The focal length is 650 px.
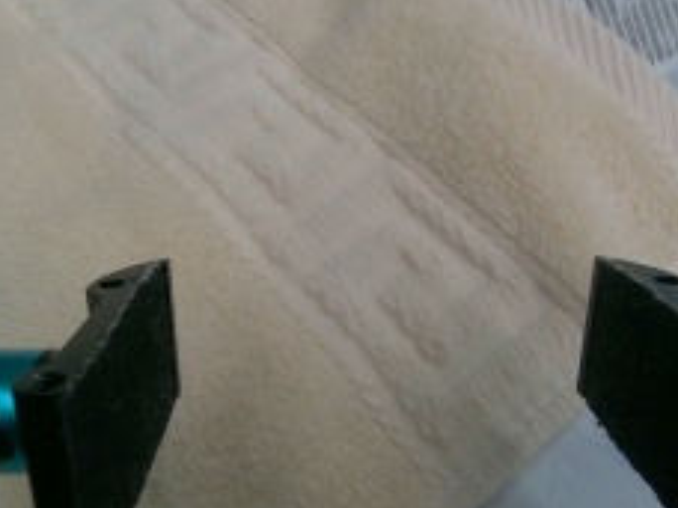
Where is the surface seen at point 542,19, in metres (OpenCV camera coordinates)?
(0.047, -0.054, 0.154)

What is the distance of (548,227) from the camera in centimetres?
13.8

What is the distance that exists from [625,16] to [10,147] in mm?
147

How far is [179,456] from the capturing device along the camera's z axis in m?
0.11

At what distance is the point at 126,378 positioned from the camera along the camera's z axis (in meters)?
0.08

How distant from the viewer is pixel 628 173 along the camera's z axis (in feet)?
0.48

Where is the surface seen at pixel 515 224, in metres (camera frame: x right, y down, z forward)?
(0.037, -0.006, 0.138)

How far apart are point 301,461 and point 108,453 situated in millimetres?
47

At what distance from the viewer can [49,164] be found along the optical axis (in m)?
0.14

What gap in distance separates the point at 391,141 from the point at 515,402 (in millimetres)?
64

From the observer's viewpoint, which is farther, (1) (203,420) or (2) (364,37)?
(2) (364,37)

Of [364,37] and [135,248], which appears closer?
[135,248]

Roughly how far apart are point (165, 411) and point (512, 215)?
3.19 inches

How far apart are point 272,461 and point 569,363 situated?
2.32 inches

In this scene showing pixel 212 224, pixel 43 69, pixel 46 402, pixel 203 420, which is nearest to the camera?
pixel 46 402

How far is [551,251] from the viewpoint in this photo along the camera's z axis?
135mm

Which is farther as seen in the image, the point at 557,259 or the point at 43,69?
the point at 43,69

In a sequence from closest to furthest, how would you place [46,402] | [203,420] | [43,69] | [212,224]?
1. [46,402]
2. [203,420]
3. [212,224]
4. [43,69]

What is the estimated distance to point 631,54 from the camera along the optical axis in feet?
0.49

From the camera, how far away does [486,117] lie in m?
0.15

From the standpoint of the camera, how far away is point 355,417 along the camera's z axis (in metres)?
0.12

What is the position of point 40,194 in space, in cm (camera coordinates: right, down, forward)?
(-6.6, -1.3, 14.1)
